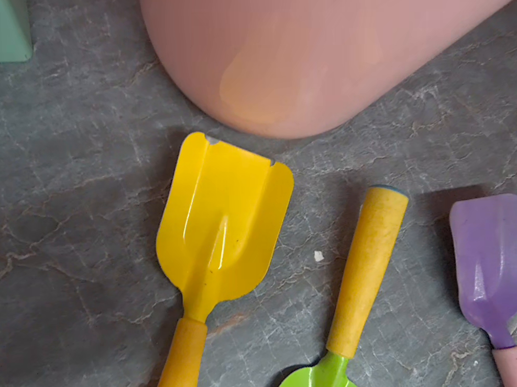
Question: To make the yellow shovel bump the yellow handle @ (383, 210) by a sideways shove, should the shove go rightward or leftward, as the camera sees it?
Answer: Rightward.

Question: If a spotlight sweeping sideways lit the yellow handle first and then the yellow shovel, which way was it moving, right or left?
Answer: Left.

